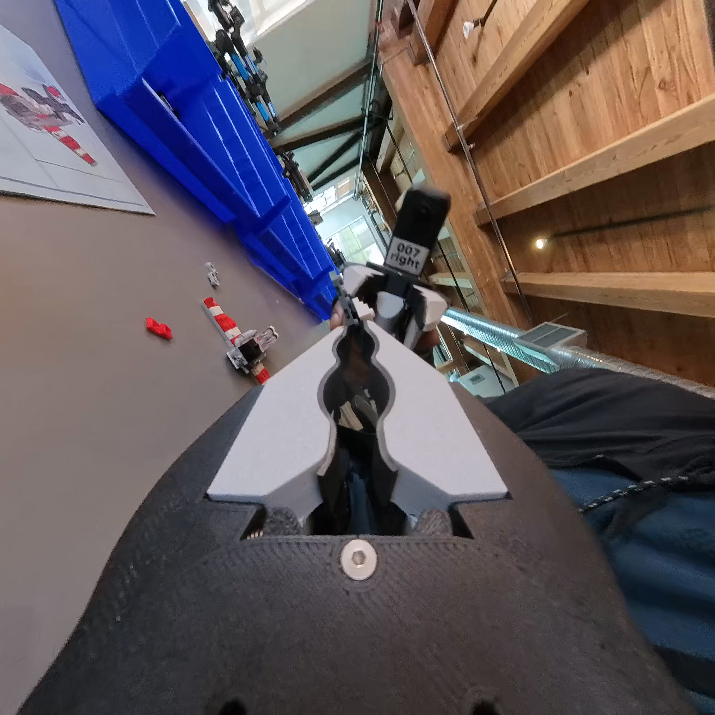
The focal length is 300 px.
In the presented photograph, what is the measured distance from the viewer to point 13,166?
15.5 centimetres

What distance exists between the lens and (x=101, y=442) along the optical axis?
12.8 cm

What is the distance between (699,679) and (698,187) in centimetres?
335.9

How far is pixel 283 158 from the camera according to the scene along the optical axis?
3803 millimetres

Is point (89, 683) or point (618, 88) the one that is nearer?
point (89, 683)

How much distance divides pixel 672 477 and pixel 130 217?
48.8 cm

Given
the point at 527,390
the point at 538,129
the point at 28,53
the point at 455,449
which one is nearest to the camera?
the point at 455,449

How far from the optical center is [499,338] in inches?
179.15

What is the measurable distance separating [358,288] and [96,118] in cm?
28.4

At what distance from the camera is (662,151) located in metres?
1.995

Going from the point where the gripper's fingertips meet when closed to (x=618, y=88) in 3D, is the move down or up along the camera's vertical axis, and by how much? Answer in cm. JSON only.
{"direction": "up", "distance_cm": 206.5}

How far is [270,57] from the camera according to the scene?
3.655 meters

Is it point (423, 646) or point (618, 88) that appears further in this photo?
point (618, 88)

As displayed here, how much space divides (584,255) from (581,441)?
4.180 metres

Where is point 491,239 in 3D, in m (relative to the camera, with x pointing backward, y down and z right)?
(-4.956, -1.954, 2.218)

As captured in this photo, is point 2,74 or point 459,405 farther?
point 2,74

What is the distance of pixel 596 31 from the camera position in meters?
2.275

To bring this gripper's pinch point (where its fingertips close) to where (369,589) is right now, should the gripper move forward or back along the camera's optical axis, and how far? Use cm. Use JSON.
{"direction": "back", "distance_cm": 10.5}

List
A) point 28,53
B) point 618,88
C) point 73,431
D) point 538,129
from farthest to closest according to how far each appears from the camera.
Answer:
point 538,129
point 618,88
point 28,53
point 73,431

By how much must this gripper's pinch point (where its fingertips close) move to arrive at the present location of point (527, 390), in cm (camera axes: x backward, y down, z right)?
(-25.7, 6.1, 23.1)

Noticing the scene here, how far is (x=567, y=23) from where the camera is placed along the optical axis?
2.400m

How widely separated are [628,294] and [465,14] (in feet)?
11.644

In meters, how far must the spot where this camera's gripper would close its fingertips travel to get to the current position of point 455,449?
0.091

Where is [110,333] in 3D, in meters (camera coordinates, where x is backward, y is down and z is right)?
(-0.161, -0.013, -0.133)

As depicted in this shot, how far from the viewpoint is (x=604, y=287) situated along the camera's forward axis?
305.5 cm

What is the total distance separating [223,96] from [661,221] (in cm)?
352.4

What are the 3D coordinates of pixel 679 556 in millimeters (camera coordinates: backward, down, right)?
(-212, 141, 227)
